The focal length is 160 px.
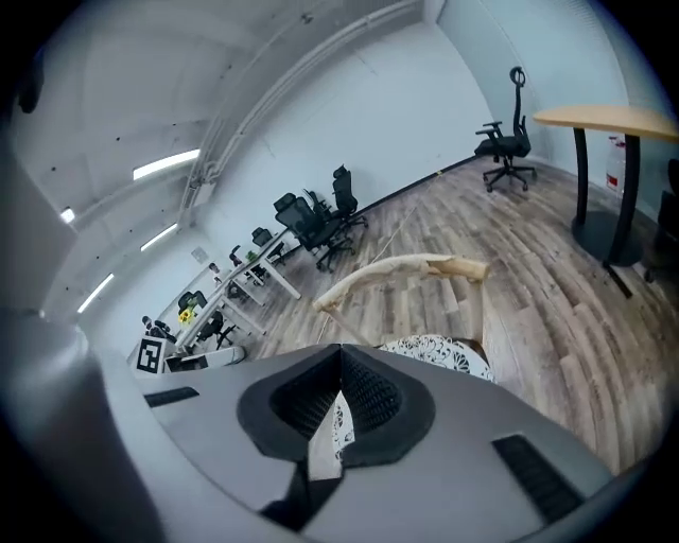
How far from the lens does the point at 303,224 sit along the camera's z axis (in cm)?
214.6

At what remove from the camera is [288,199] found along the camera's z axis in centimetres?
208.9
